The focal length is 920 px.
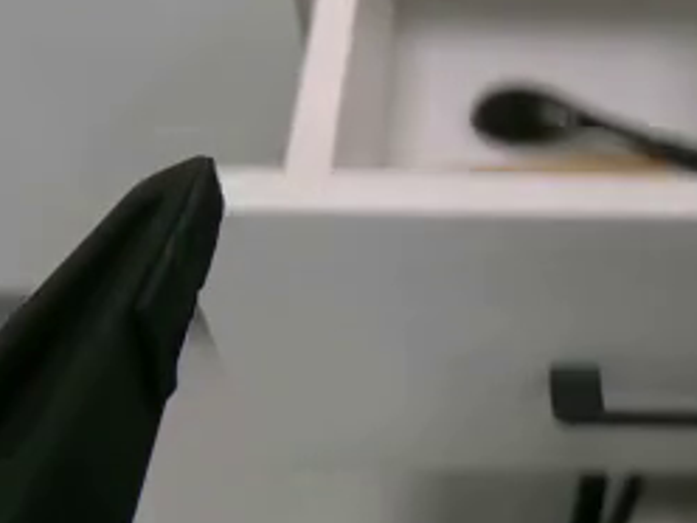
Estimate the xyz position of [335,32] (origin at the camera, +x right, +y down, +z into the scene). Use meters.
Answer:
(-0.005, -0.103, 0.416)

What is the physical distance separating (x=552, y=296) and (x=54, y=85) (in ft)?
1.328

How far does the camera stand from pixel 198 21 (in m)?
0.555

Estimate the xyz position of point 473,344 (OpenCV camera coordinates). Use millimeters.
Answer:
(48, 32, 351)

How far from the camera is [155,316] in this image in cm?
10.9

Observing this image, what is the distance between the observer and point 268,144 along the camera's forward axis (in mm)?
634

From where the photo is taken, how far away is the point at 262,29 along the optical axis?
21.89 inches

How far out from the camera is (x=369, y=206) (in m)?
0.283

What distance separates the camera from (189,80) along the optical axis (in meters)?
0.593

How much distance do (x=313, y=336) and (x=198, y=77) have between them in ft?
0.948

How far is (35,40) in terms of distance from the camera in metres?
0.580

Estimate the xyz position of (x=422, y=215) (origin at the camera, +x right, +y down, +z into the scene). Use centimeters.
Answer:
(2.3, -1.4, 28.2)

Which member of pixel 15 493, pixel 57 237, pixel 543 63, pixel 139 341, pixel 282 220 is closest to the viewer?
pixel 15 493

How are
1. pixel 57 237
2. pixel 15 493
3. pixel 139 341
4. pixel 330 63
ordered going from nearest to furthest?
pixel 15 493 < pixel 139 341 < pixel 330 63 < pixel 57 237

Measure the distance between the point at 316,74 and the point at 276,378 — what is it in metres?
0.131

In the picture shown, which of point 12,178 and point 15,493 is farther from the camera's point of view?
point 12,178

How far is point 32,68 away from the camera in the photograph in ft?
1.967

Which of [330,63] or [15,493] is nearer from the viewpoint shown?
[15,493]

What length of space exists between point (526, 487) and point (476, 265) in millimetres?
517

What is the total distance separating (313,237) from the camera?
0.297m

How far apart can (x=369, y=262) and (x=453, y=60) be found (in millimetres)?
305

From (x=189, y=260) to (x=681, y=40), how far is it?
1.734 ft

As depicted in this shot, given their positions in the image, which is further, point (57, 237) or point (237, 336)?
point (57, 237)
